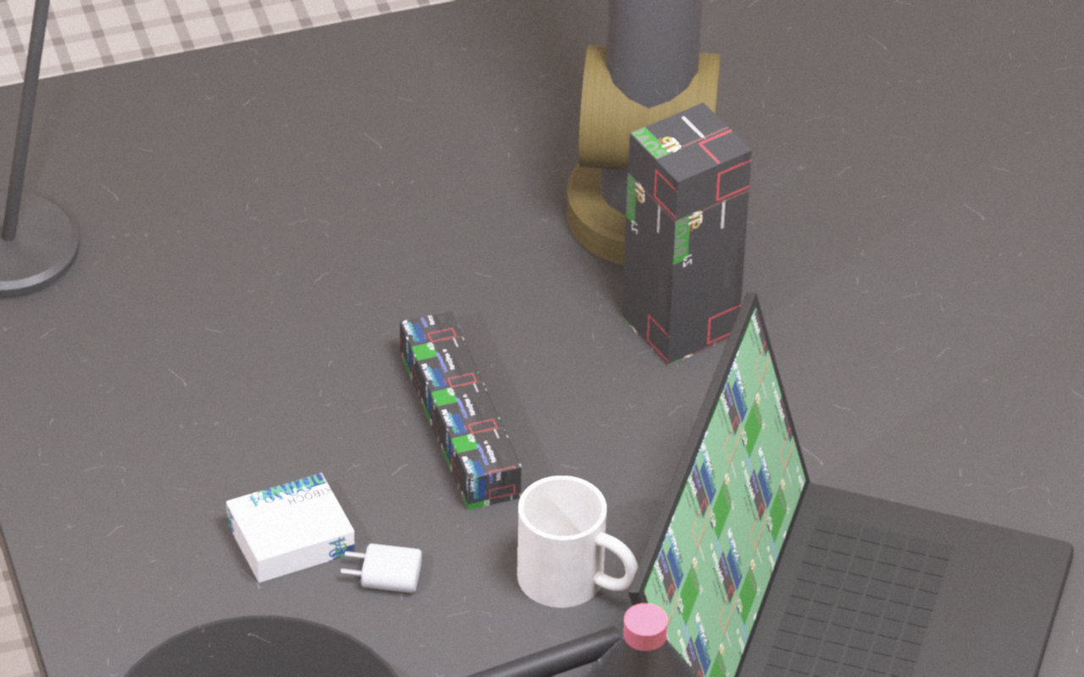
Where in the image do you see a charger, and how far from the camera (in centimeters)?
(388, 568), 339.1 centimeters

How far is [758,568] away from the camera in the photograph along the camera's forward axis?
3365mm

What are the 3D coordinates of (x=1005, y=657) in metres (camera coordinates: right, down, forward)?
(0.363, 0.250, 3.347)

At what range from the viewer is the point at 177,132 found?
3.79 metres

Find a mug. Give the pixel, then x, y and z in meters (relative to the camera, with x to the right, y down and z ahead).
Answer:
[566,543], at (0.020, 0.161, 3.340)

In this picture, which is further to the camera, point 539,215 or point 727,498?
point 539,215

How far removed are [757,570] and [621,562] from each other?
0.408ft

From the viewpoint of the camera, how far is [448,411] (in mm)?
3493

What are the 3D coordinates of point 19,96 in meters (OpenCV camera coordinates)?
(-0.468, -0.216, 3.820)

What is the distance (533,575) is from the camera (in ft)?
11.08

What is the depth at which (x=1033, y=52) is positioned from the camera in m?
3.89

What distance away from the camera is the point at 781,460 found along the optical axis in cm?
341.3

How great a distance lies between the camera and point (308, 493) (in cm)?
343.8

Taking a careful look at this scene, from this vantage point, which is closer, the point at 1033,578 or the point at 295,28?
the point at 1033,578

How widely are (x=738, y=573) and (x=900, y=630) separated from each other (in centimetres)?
14.5

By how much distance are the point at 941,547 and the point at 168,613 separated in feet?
2.04

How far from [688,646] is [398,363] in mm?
481

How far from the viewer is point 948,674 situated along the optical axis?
3.33 metres
